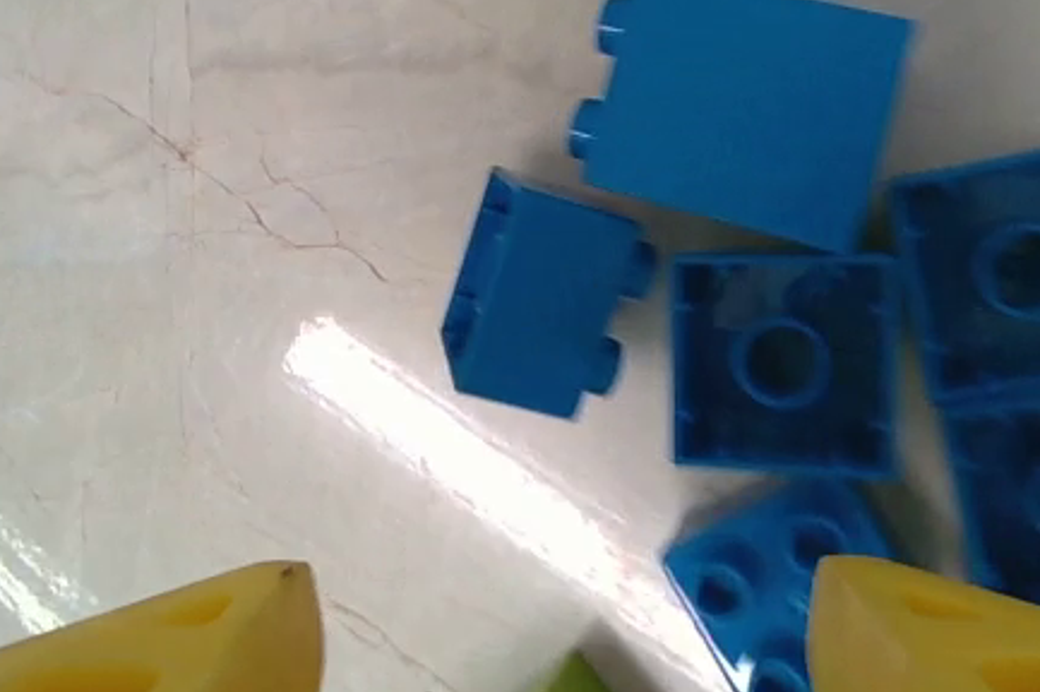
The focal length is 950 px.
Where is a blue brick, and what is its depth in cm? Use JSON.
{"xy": [781, 335], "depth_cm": 14.0}
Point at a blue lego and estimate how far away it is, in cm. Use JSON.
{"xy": [743, 116], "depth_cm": 12.8}
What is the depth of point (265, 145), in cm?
18.7
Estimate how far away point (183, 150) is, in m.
0.194
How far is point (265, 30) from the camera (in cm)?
18.6
